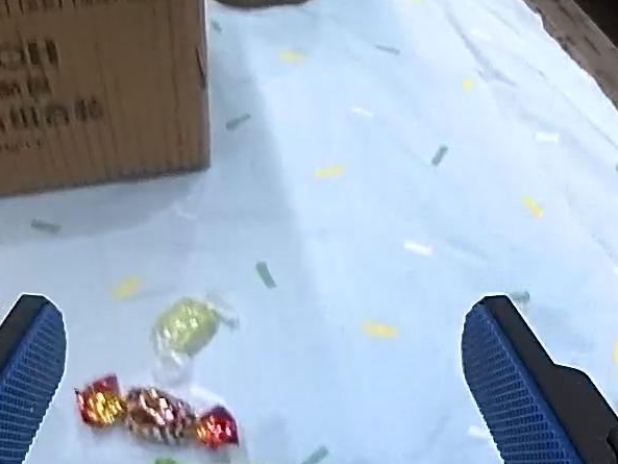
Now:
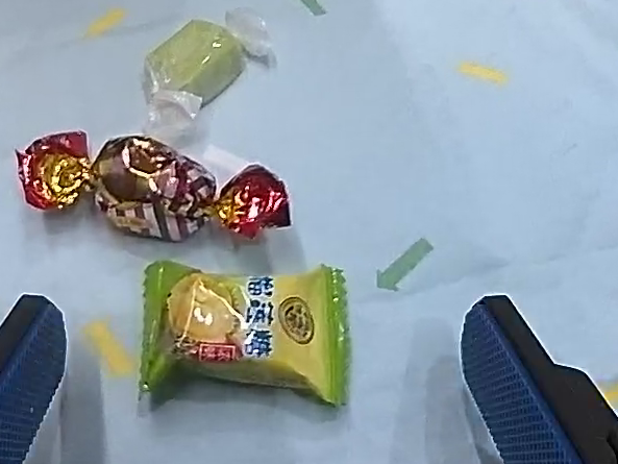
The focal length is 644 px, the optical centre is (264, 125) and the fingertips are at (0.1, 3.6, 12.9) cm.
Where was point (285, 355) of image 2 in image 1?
out of view
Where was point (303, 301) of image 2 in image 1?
out of view
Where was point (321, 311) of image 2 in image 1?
out of view
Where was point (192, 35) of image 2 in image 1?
[183, 311]
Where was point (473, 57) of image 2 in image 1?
[375, 318]
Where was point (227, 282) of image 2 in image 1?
out of view
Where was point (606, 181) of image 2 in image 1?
[458, 406]
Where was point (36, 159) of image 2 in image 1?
[88, 395]
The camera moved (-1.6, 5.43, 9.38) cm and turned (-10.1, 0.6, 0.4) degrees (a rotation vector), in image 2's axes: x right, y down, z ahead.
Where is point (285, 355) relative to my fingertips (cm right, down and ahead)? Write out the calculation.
In image 1: out of view, so can't triangulate
Estimated depth ~ 11.5 cm
Right of the camera ~ 0.4 cm
Down from the camera ~ 4.3 cm
Offset = (right, down, depth) - fingertips = (0.4, 4.3, 11.5) - (0.1, 3.6, 12.9) = (0.3, 0.7, -1.4) cm
Is that point where the fingertips would close? yes
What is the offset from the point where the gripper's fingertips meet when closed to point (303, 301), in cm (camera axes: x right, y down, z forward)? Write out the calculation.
In image 1: out of view, so can't triangulate
Estimated depth ~ 12.4 cm
Right of the camera = (x - centre x) * depth / focal length = (303 - 264) * 12.4 / 644 = 0.8 cm
Down from the camera = (y - centre y) * depth / focal length = (301 - 125) * 12.4 / 644 = 3.4 cm
Offset = (right, down, depth) - fingertips = (0.8, 3.4, 12.4) - (0.1, 3.6, 12.9) = (0.7, -0.2, -0.5) cm
Is that point where the fingertips would close? yes
